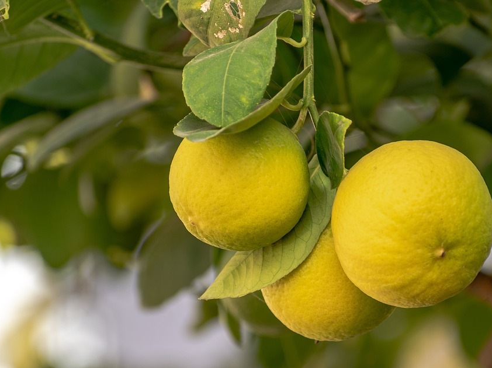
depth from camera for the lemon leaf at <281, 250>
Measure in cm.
about 43.3 cm
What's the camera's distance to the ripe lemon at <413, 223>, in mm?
about 407 mm
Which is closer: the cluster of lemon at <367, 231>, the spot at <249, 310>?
the cluster of lemon at <367, 231>
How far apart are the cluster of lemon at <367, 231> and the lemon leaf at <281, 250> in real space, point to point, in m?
about 0.049 m
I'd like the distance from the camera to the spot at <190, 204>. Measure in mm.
about 412 mm
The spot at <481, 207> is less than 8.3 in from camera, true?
no
